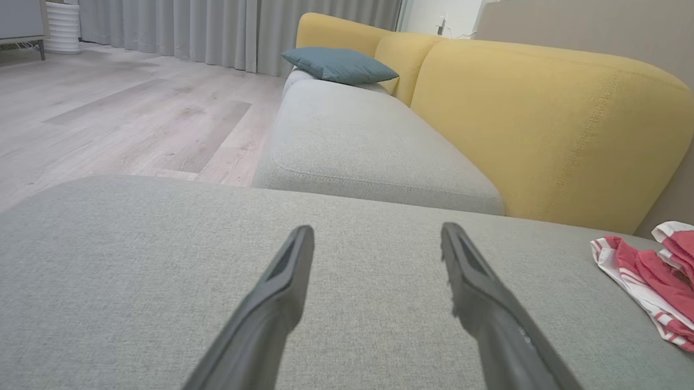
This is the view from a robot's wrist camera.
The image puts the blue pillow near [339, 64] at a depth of 1.67 m.
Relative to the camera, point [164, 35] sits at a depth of 3.33 m.
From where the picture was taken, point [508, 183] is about 0.78 m away.
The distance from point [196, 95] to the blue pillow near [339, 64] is 1.14 m.
